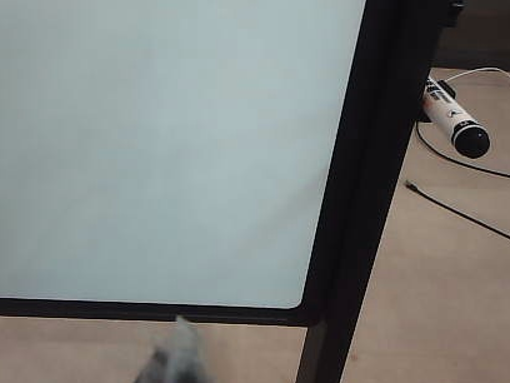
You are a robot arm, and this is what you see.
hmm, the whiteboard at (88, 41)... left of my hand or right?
The answer is left.
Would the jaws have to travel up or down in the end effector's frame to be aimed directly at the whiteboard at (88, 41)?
Move the gripper down.
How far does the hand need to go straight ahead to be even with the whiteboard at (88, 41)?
The whiteboard at (88, 41) is 201 millimetres ahead.
